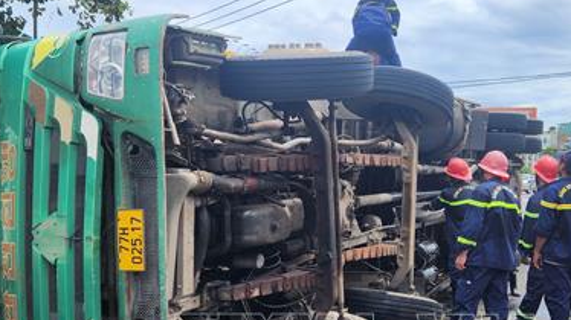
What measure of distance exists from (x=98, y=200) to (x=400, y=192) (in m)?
3.17

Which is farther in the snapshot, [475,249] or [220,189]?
[475,249]

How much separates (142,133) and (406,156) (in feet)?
8.56

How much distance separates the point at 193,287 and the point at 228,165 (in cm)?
64

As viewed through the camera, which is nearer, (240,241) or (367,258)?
(240,241)

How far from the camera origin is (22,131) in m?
3.38

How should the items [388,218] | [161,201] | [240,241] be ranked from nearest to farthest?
[161,201]
[240,241]
[388,218]

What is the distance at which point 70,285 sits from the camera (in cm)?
316

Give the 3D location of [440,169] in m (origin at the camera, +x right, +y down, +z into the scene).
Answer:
(1.52, 0.10, 6.50)

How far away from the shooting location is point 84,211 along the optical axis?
123 inches

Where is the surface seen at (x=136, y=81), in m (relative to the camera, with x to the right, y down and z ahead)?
(-0.64, -0.34, 3.06)

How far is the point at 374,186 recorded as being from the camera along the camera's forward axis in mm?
5731

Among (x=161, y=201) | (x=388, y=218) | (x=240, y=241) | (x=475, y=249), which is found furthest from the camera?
(x=388, y=218)

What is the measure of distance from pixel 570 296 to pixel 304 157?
228cm

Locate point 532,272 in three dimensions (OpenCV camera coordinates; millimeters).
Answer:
(1956, 890, 5160)

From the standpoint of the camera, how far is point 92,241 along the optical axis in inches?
122

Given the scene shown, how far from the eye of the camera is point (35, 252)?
3.27 meters

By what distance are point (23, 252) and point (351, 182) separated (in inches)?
88.2

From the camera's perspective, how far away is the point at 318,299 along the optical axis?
158 inches

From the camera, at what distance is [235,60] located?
12.2 feet

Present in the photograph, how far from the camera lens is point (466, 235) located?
471cm

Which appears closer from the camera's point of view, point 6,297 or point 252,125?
point 6,297

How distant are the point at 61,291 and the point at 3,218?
20.9 inches
